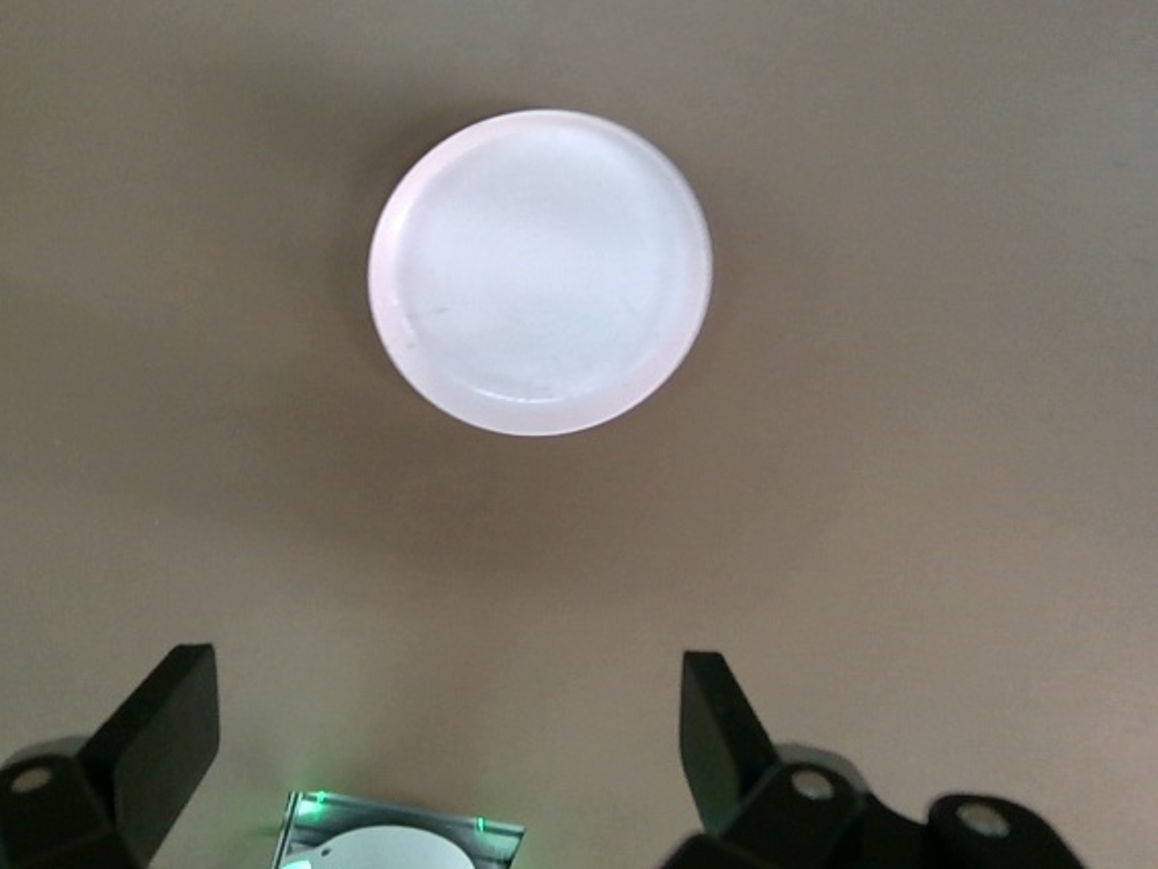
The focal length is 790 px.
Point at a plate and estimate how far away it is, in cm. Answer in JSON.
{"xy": [541, 264], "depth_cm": 44.4}
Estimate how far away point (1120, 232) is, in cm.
44.6
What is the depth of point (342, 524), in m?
0.519
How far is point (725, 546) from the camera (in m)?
0.533
